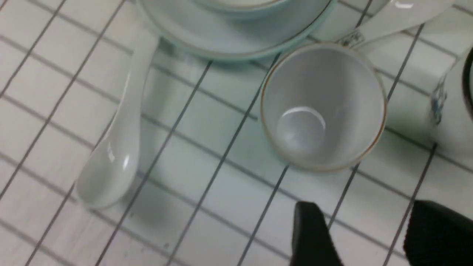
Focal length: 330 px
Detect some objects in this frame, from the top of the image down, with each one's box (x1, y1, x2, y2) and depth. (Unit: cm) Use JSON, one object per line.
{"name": "white ceramic spoon", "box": [337, 0, 455, 48], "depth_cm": 26.9}
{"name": "light green plate", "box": [137, 0, 337, 61], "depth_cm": 26.8}
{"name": "white ceramic spoon", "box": [75, 29, 160, 209], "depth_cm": 26.1}
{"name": "white cup", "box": [261, 43, 387, 172], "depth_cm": 25.2}
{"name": "white cup", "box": [428, 48, 473, 156], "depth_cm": 20.6}

